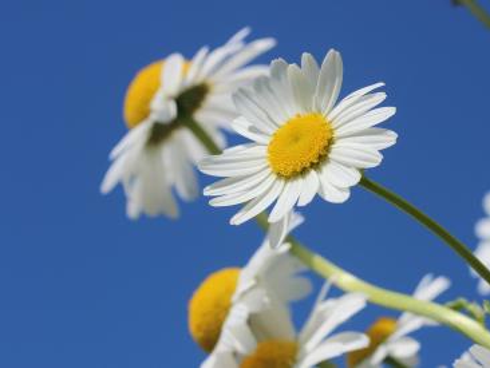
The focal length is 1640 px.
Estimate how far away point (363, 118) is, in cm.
26.0
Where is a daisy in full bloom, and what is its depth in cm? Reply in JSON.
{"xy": [299, 139], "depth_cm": 27.2}
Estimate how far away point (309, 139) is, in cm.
27.1
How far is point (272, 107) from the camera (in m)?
0.28
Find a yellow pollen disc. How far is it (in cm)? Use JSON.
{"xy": [212, 307], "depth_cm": 34.9}
